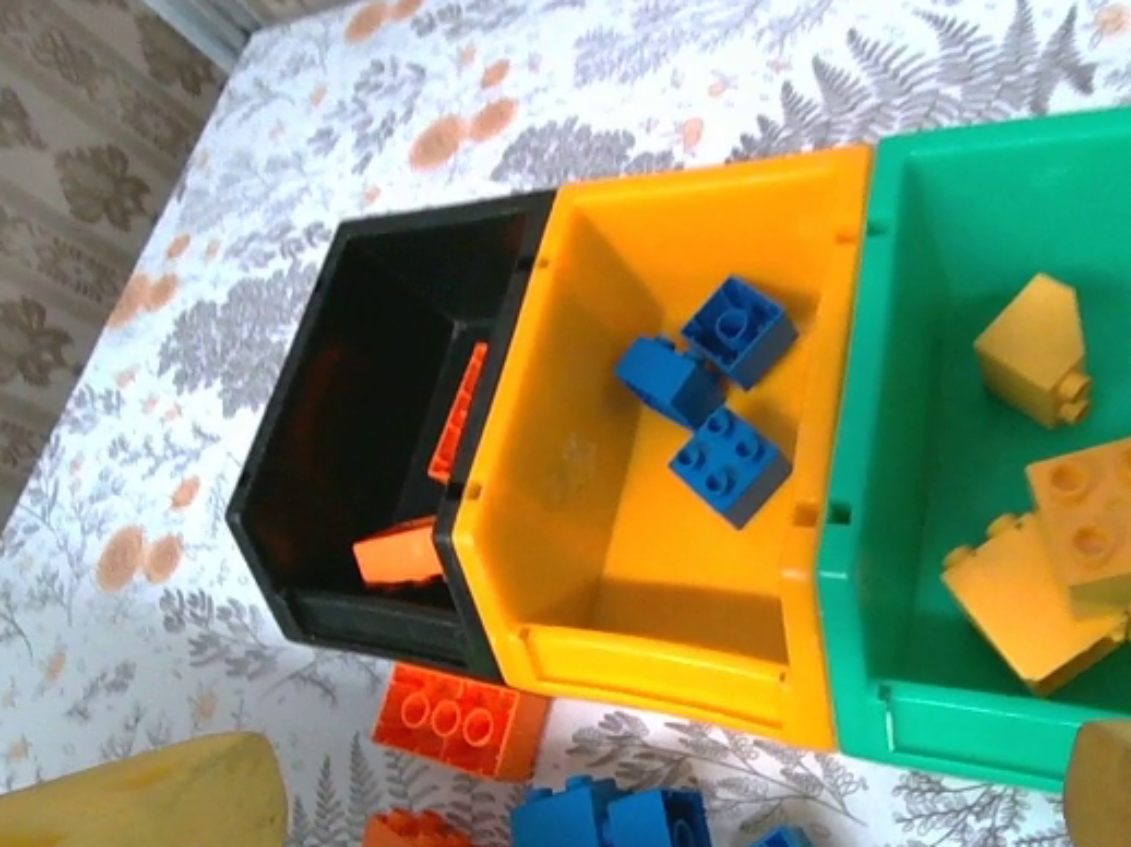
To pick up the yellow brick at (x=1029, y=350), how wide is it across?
Around 3.0 cm.
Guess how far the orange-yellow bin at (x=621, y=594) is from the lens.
Around 32.7 cm.
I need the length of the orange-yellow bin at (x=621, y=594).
Around 18.0 cm.
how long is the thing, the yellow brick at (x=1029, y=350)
Around 4.3 cm.
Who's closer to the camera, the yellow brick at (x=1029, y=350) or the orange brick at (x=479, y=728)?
The yellow brick.
